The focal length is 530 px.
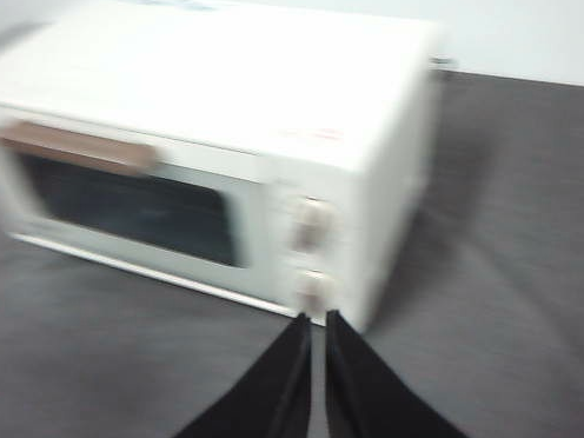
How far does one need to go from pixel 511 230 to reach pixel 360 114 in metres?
0.265

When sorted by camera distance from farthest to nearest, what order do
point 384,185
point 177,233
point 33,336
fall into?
point 33,336 → point 177,233 → point 384,185

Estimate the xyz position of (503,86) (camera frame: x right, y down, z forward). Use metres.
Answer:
(0.290, -0.182, 0.714)

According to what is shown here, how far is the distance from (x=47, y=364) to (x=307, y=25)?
36.7 centimetres

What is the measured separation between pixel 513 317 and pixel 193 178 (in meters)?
0.299

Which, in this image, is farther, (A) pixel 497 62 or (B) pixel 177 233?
(A) pixel 497 62

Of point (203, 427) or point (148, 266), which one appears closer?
point (203, 427)

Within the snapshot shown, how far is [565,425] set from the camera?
0.391 metres

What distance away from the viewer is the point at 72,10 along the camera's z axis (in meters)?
0.512

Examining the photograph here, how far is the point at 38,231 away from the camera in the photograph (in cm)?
54.2

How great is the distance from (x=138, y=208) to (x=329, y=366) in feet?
1.212

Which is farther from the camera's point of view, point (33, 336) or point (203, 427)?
point (33, 336)

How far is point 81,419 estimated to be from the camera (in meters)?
0.434

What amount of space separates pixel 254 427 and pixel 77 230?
47.8cm

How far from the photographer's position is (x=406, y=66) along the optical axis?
0.390 meters

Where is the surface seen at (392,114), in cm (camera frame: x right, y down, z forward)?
(6.8, -7.1, 35.6)

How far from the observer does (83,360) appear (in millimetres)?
472

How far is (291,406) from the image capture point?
3.48 inches

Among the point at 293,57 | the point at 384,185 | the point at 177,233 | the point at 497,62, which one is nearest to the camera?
the point at 384,185

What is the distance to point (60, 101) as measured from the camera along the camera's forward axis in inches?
15.43

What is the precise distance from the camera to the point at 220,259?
44.3 cm

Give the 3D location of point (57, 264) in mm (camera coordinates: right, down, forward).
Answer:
(-239, 46, 557)

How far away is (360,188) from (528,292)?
24.3cm
